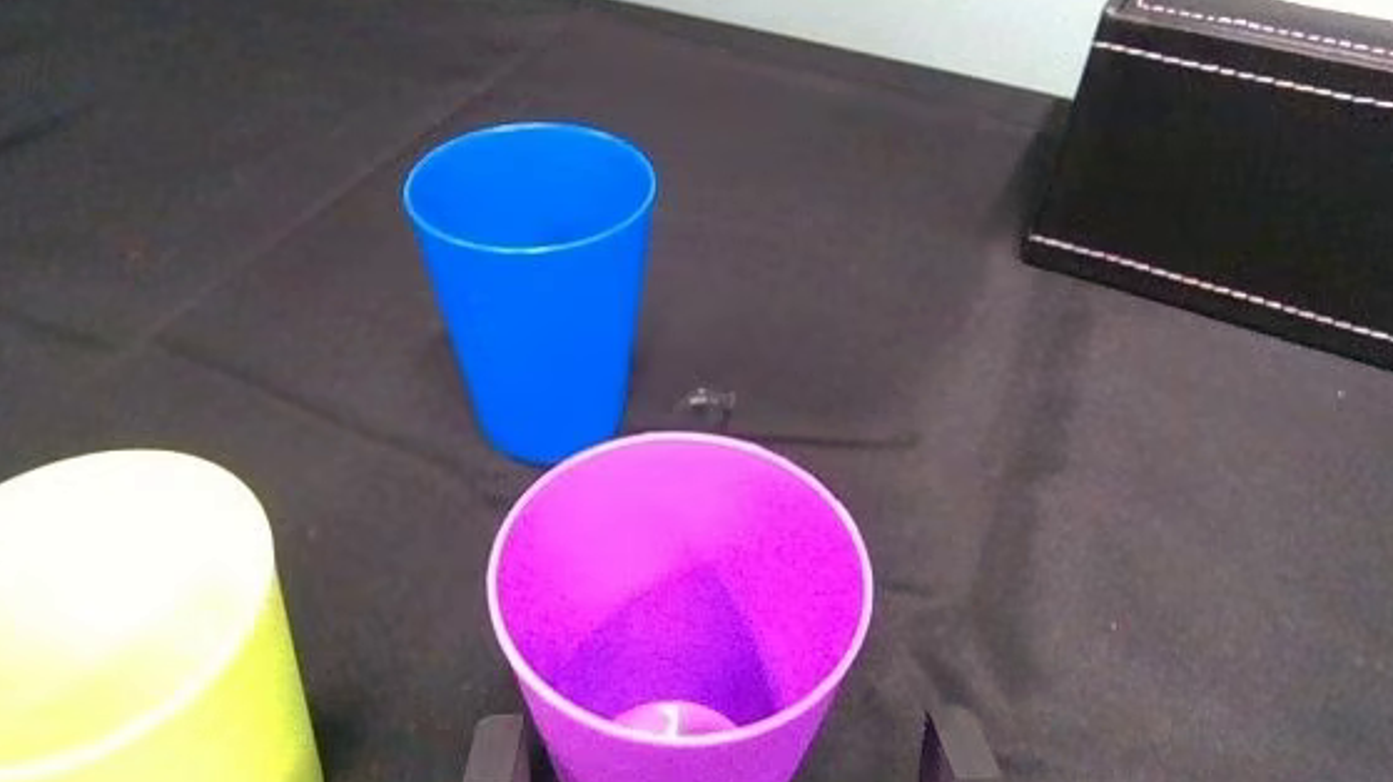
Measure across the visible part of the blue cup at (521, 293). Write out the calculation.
Real size ≈ 5.8 cm
Edge pixels: (442, 321), (647, 250)
Size in the image = √((647 - 442)² + (321 - 250)²) = 217 px
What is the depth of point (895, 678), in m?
0.24
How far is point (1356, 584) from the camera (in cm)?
26.6
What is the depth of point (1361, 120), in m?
0.29
